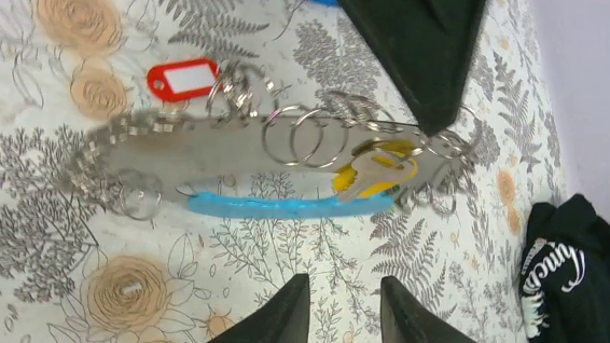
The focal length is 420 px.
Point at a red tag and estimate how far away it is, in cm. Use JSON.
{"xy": [176, 82], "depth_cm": 24.3}
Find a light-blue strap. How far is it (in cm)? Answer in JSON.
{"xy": [209, 204], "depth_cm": 24.9}
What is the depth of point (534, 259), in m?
0.46
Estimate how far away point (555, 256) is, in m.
0.45
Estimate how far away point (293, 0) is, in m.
0.31
